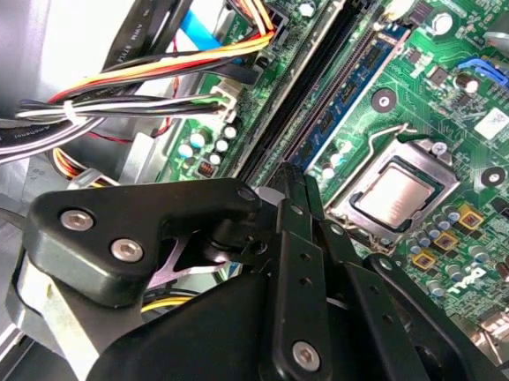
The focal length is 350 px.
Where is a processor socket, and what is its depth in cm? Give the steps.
Location: (389, 194)
Edge pixels: (357, 227), (430, 154)
Apparent size = √((430 - 357)² + (227 - 154)²) = 103 px
Physical size ≈ 5.6 cm
Distance from the camera = focal length × physical size / apparent size = 350 × 5.6 / 103 = 19.0 cm
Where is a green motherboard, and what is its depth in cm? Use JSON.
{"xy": [415, 141], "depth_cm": 17.7}
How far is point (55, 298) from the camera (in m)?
0.07
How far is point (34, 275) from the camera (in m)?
0.07
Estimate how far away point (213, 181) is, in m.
0.12
